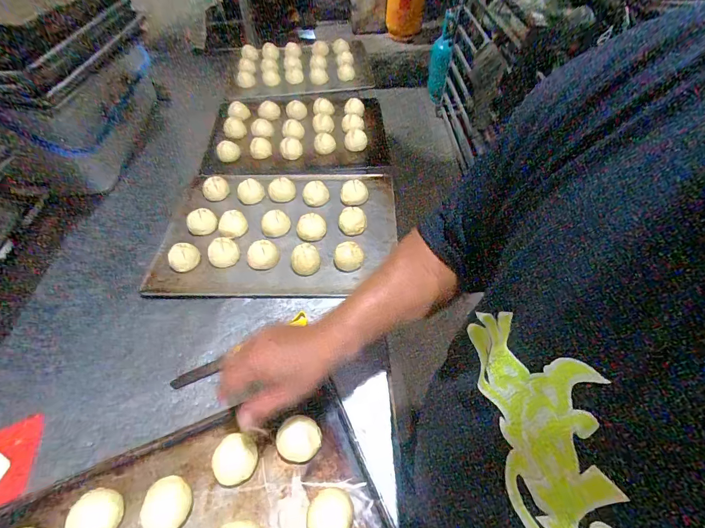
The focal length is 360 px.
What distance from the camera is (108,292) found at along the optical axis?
63.9 centimetres

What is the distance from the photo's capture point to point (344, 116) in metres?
0.96

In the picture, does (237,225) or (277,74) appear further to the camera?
(277,74)

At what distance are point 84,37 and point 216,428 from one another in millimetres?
640

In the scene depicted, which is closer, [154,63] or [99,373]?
[99,373]

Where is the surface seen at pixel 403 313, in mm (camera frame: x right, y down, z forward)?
(61, 60, 430)

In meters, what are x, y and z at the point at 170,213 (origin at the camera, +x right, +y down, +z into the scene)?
(-0.385, -0.108, 0.761)

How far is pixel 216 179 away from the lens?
770 mm

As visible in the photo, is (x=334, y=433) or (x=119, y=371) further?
(x=119, y=371)

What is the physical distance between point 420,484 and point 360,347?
17.1 cm

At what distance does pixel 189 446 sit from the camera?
0.47 m

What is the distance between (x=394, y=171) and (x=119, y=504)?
2.490 ft

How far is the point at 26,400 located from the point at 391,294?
553mm

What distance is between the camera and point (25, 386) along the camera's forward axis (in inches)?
20.96

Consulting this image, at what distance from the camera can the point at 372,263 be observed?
0.70 meters

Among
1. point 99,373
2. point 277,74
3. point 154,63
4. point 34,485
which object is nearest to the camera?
point 34,485

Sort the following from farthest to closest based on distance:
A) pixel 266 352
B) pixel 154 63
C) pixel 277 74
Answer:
pixel 277 74 > pixel 154 63 > pixel 266 352

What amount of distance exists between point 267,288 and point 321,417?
243 mm

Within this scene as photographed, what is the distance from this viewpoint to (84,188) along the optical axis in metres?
0.74

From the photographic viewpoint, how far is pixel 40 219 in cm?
64.1

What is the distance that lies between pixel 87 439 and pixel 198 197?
47.6 cm

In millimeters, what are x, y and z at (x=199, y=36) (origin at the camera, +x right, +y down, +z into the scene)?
(-488, -729, 1151)

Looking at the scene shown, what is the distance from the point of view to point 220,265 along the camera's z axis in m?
0.66
